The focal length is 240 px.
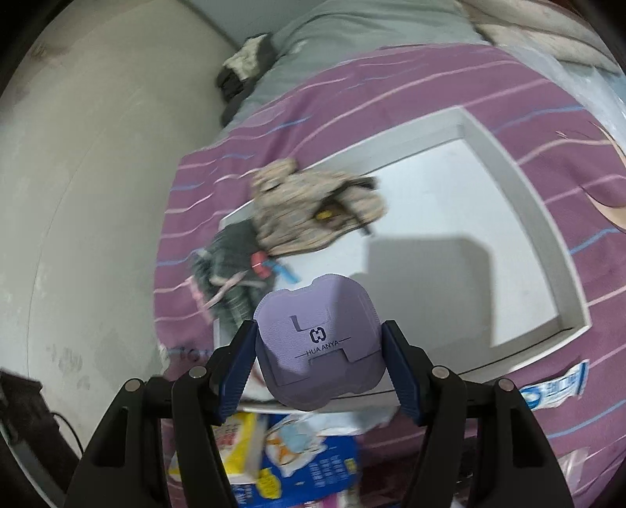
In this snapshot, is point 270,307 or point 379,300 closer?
point 270,307

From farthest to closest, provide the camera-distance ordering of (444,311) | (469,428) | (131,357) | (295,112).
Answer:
(131,357) → (295,112) → (444,311) → (469,428)

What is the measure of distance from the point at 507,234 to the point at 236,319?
0.711ft

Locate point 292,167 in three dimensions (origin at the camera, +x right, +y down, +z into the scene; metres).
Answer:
(-0.019, -0.072, 0.172)

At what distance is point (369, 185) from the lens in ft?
0.62

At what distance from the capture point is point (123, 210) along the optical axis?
344 mm

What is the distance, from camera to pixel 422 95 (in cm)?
17.3

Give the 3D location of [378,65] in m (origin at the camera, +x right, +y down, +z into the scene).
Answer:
(0.073, -0.240, 0.211)

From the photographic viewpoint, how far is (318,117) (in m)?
0.23

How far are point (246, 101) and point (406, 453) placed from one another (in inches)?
24.28

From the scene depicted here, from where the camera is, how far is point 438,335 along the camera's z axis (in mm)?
139

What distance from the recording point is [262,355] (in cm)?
10.4

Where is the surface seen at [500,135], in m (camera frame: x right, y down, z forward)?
(0.159, -0.111, 0.142)

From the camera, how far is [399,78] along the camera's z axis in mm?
187

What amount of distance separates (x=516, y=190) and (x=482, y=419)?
14.7cm

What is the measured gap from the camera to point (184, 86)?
459 millimetres

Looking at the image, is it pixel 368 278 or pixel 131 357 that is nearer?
pixel 368 278

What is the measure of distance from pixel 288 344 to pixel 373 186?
0.478 feet

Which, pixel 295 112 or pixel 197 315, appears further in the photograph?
pixel 295 112

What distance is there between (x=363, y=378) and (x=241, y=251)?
5.36 inches

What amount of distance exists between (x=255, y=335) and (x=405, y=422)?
0.11 m

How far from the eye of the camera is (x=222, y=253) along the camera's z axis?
16.9 cm

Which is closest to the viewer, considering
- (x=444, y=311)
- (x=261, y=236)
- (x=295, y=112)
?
(x=444, y=311)
